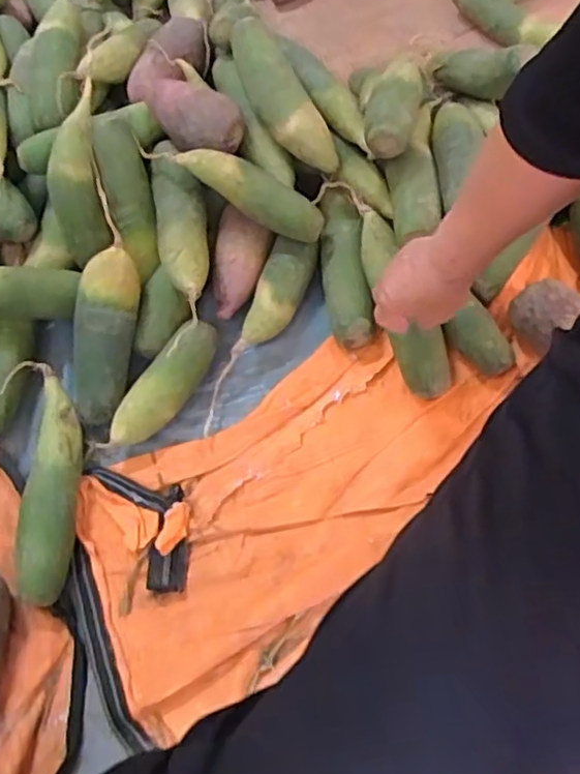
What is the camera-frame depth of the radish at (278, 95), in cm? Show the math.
Opposite edges: (237, 19), (328, 175)
Physical size across the line of sight ≈ 20.8 cm
Apparent size = sqrt((328 - 237)^2 + (175 - 19)^2) = 181 px
Focal length ≈ 660 px
Depth = focal length * physical size / apparent size = 660 * 20.8 / 181 = 75.8 cm
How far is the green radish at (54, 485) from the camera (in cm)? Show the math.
Opposite edges: (54, 372), (28, 605)
Physical size across the line of sight ≈ 23.7 cm
Apparent size = sqrt((54 - 28)^2 + (605 - 372)^2) = 234 px
Depth = focal length * physical size / apparent size = 660 * 23.7 / 234 = 66.8 cm
